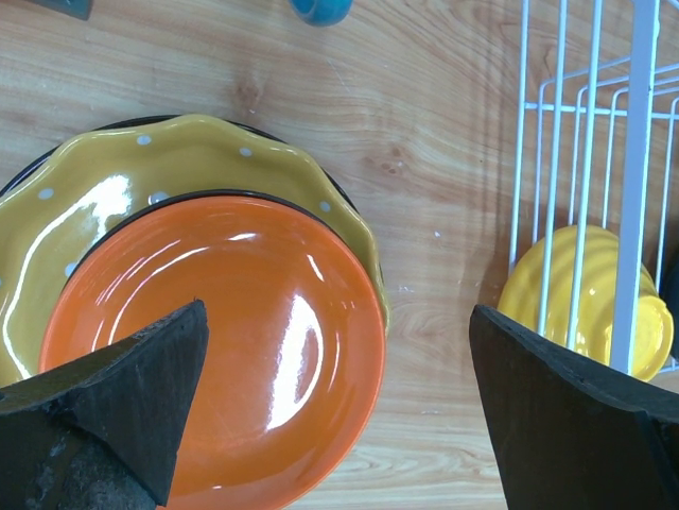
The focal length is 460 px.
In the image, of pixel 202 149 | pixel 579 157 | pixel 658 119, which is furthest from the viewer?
pixel 658 119

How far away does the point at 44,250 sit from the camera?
0.644 ft

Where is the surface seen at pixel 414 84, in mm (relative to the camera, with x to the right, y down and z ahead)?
(45, -102, 276)

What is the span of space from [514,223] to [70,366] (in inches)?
11.08

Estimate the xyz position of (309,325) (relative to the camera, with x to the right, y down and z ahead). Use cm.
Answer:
(-1.5, 3.5, 22.8)

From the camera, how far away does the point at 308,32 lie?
0.250m

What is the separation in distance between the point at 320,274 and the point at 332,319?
0.081ft

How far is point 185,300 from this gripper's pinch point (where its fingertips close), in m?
0.088

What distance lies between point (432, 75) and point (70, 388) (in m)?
0.261

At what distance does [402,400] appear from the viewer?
300 mm

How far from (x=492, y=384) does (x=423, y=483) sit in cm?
22.6

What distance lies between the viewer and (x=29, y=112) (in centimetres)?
21.0

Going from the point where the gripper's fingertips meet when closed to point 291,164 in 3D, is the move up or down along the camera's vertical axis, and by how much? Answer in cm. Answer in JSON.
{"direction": "up", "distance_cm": 6.3}

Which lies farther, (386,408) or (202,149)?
(386,408)

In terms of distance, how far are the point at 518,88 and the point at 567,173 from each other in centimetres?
7.2

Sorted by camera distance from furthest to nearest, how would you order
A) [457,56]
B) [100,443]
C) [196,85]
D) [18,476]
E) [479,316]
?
[457,56], [196,85], [479,316], [100,443], [18,476]

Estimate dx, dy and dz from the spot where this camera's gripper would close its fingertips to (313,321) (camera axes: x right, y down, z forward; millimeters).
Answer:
(-13, 14, 79)

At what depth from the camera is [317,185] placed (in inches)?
8.90

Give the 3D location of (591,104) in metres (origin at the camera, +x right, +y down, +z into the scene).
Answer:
(0.143, -0.085, 0.258)

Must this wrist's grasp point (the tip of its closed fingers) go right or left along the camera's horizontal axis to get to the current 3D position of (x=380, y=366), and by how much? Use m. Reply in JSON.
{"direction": "right", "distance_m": 0.021}

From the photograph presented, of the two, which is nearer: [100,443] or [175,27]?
[100,443]

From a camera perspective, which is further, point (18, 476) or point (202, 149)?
point (202, 149)

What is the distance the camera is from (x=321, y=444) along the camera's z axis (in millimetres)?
229

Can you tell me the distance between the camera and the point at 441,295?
300 mm

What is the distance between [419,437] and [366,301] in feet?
0.444

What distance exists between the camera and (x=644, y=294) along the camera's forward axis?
258 millimetres

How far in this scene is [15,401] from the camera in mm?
71
